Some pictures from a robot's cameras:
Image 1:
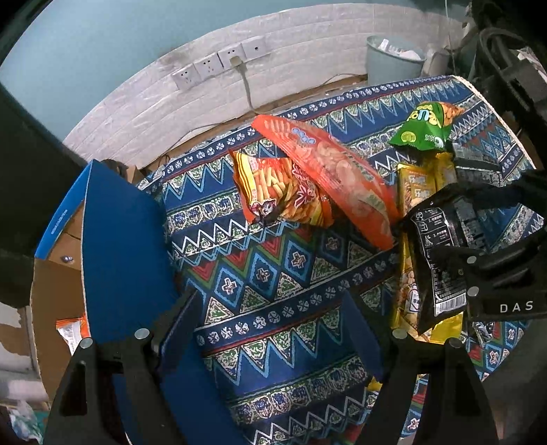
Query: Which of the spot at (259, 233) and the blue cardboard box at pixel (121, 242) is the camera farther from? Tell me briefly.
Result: That would be the spot at (259, 233).
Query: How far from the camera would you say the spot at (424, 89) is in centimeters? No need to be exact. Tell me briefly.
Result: Estimated at 23 centimeters.
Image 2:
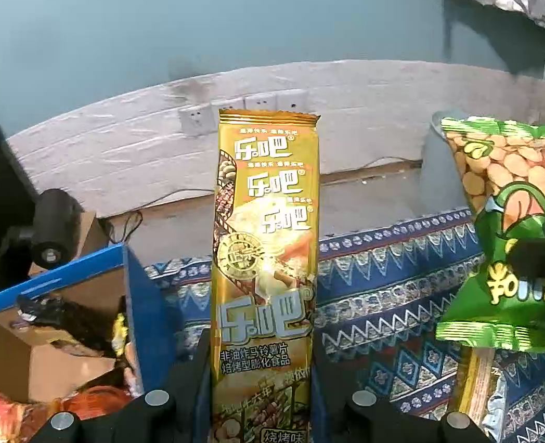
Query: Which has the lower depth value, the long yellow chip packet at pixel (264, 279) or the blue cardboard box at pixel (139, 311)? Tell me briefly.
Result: Closer: the long yellow chip packet
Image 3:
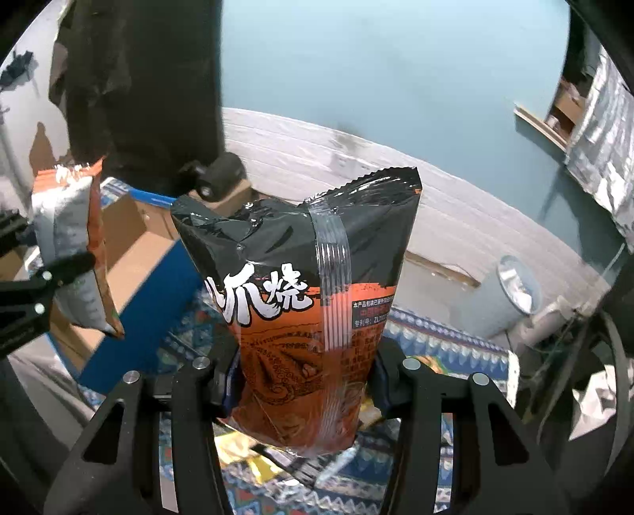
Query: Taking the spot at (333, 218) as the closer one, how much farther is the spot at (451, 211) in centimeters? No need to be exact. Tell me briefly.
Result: 65 centimeters.
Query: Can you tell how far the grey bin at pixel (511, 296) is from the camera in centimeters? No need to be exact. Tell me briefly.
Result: Roughly 54 centimeters.
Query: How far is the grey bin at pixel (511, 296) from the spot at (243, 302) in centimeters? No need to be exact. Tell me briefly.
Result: Best guess: 80 centimeters.
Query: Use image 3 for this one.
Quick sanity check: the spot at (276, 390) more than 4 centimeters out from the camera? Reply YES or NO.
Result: YES
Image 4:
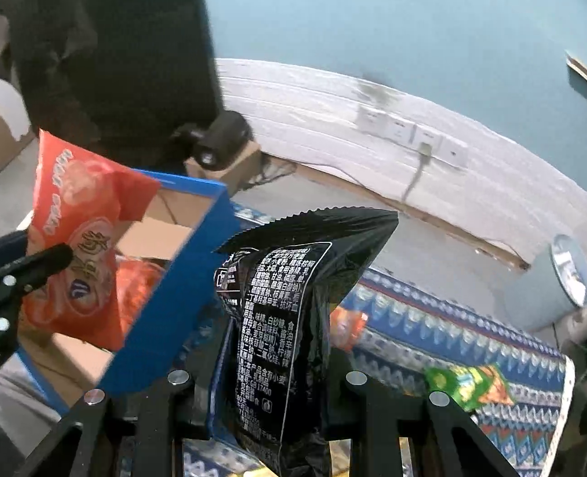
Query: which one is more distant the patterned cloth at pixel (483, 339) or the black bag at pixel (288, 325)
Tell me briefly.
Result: It's the patterned cloth.
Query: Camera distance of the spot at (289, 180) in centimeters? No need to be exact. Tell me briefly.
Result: It's 100 centimeters away.
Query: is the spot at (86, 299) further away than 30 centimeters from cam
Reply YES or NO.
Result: NO
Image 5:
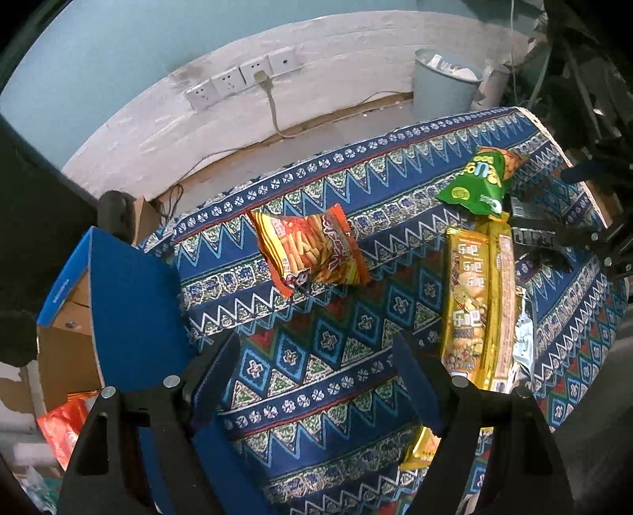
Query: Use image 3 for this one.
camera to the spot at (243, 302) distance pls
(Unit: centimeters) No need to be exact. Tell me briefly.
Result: It's 7 centimeters away.
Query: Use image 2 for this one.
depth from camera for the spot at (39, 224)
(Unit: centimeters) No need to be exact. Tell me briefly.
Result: About 68 centimeters.
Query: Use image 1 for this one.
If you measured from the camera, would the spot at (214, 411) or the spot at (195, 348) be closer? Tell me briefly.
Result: I'd say the spot at (214, 411).
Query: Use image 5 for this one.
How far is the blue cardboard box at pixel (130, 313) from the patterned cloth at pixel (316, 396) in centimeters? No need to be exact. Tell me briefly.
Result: About 17 centimeters apart.
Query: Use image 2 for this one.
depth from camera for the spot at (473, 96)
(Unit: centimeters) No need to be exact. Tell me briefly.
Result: It's 88 centimeters away.
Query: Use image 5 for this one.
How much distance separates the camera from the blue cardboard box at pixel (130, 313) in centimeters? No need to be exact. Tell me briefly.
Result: 14 centimeters.
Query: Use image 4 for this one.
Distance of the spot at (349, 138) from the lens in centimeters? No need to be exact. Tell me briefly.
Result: The camera is 82 centimeters from the spot at (349, 138).
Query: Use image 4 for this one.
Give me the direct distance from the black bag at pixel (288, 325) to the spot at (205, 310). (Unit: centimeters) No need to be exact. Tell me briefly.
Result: Close to 27 centimeters.
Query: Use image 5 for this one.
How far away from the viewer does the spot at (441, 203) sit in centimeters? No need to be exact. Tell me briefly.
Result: Close to 23 centimeters.
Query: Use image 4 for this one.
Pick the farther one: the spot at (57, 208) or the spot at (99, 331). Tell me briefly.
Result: My answer is the spot at (99, 331).
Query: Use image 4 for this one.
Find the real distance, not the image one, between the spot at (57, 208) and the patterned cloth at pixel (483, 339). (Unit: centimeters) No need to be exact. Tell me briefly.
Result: Looks like 47 centimeters.
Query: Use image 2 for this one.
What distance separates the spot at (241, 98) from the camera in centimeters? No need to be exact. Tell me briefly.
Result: About 77 centimeters.
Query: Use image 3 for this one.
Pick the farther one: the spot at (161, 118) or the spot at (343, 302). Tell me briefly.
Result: I think the spot at (161, 118).
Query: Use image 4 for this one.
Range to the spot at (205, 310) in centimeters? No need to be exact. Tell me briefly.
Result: 32 centimeters from the camera.
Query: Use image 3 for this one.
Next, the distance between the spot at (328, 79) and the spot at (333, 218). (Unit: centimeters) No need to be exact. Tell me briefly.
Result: About 75 centimeters apart.
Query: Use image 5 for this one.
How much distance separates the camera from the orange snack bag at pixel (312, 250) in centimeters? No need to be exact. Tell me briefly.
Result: The depth is 18 centimeters.
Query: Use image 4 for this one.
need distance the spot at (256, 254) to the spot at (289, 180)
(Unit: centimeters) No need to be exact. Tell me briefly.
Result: Close to 92 centimeters.
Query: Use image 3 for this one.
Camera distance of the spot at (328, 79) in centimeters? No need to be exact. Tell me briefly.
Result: 60 centimeters or so.
